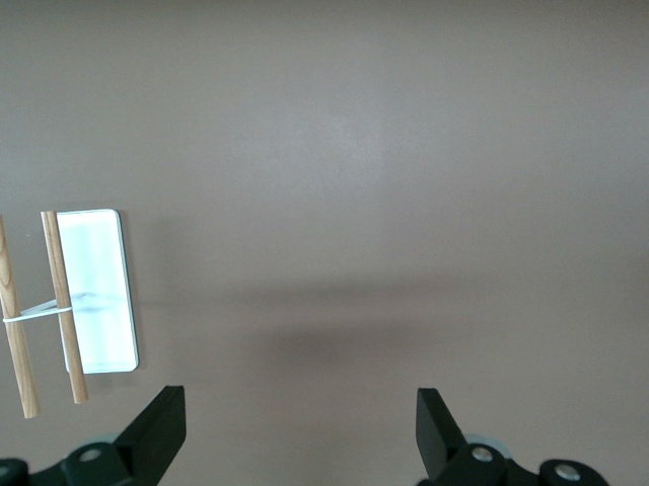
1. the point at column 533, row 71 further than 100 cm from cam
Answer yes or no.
No.
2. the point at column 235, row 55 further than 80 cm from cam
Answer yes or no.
No.
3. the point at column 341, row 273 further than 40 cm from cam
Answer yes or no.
Yes.
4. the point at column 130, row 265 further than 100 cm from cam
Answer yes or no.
No.
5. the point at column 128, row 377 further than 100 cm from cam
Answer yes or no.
No.
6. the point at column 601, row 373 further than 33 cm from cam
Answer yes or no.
Yes.
